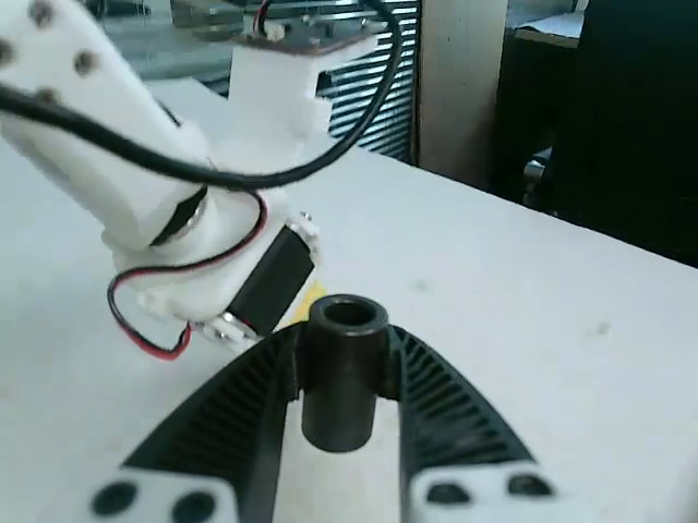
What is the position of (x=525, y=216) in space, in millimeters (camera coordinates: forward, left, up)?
(463, -156, 43)

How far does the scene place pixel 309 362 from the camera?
122 mm

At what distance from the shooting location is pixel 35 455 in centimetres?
20.7

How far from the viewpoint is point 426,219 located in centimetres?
43.5

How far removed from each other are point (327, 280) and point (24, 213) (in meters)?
0.227

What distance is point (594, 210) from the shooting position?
2.483ft

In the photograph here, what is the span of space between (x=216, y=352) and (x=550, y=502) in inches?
8.77

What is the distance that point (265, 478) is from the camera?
0.292 ft

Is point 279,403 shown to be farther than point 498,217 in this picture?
No

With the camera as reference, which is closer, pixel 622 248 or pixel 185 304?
pixel 185 304

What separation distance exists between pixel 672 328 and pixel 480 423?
0.323 metres

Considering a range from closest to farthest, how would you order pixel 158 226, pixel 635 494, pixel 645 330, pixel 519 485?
pixel 519 485 < pixel 158 226 < pixel 635 494 < pixel 645 330

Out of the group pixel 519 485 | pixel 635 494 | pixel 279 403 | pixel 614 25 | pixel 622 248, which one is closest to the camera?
pixel 519 485

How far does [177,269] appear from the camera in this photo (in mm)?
184

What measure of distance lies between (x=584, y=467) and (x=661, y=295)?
200mm

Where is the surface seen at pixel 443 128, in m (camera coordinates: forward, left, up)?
(1.420, -0.244, 0.387)

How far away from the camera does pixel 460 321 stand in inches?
12.75

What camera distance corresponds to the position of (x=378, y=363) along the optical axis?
0.120 metres

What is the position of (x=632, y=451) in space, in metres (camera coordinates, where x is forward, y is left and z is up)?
(0.254, -0.141, -0.098)

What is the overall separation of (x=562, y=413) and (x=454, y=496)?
22.3cm

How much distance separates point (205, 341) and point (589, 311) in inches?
10.31

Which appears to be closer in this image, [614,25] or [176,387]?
[176,387]

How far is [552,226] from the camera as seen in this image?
45.3 cm
